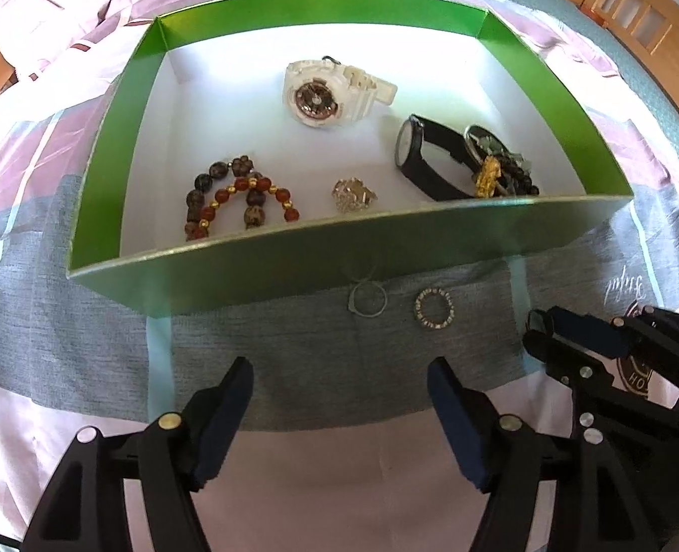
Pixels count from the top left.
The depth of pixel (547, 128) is 167 mm.
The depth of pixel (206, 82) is 198 mm.
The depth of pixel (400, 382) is 142 mm.
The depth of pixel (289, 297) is 151 mm.
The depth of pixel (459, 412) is 83 mm.
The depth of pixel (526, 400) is 142 mm.
